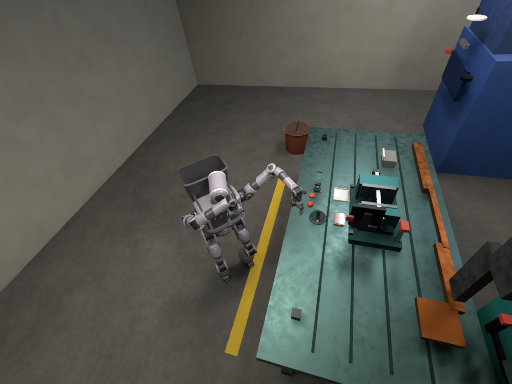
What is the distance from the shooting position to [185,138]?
190.14 inches

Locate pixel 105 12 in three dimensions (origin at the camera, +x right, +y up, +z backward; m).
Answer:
(-2.219, 2.646, -3.780)

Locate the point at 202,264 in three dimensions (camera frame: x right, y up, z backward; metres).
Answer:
(-0.615, -0.834, -2.949)

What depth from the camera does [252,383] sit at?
2.134m

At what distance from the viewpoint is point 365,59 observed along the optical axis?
5.125 m

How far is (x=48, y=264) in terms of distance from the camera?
3.153m

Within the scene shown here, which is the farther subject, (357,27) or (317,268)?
(357,27)

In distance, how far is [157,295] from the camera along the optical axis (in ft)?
9.000

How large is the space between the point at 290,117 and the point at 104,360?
4.493m

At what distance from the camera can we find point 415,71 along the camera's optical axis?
5.042 meters

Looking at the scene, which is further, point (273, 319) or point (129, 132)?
point (129, 132)

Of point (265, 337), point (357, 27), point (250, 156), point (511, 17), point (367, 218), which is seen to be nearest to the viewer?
point (265, 337)

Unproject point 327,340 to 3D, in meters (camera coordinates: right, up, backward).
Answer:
(0.446, -0.926, -1.598)

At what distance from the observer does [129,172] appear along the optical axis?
4273 millimetres

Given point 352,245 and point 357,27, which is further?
point 357,27

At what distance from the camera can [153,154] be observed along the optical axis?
14.984ft

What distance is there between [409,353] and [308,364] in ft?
1.961

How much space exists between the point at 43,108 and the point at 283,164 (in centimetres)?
321.9

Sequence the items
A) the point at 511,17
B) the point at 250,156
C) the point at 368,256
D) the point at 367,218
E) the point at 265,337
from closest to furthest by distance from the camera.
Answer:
the point at 265,337 → the point at 367,218 → the point at 368,256 → the point at 511,17 → the point at 250,156

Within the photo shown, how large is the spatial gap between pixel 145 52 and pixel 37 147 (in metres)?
2.588

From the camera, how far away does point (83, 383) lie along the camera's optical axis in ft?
7.381

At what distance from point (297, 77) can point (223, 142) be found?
2.515 m

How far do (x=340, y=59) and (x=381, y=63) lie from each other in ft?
2.613
